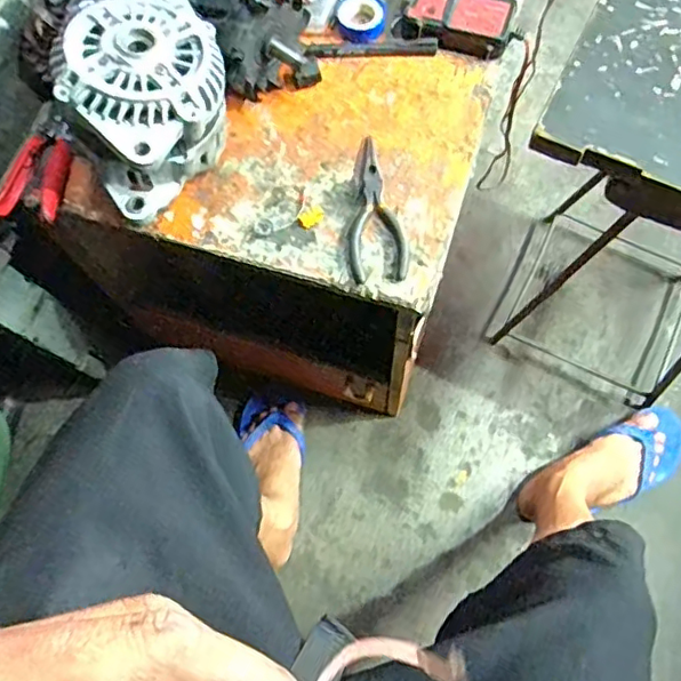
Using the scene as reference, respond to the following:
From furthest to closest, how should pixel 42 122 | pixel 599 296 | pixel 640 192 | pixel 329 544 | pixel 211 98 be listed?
pixel 599 296
pixel 329 544
pixel 42 122
pixel 640 192
pixel 211 98

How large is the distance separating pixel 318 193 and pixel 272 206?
0.150ft

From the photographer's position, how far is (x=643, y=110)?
0.60 meters

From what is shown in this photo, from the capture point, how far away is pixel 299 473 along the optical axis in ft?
3.19

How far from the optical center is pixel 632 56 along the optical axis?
62.0cm

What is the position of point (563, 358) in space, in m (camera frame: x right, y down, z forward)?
(0.374, 0.030, 1.070)

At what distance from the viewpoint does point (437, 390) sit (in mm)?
1055

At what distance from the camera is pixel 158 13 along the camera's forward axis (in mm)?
545

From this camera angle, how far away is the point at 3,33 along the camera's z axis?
61.9cm

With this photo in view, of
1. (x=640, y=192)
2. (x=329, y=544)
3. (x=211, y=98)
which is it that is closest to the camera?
(x=211, y=98)

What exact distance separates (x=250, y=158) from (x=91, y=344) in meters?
0.42

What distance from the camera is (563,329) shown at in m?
1.09

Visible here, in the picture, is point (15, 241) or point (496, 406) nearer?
point (15, 241)

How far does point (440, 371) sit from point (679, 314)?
41.8 cm

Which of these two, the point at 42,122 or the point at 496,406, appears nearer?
the point at 42,122

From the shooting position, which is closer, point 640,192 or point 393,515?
point 640,192

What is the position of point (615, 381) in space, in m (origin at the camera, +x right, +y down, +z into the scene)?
(0.453, 0.067, 1.055)

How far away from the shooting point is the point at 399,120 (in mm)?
645

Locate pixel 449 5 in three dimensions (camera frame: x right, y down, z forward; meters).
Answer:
(0.113, -0.346, 0.657)

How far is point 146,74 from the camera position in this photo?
20.01 inches

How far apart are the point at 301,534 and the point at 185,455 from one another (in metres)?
0.55

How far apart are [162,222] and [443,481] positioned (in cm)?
62.2

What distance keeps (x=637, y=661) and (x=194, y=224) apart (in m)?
0.52
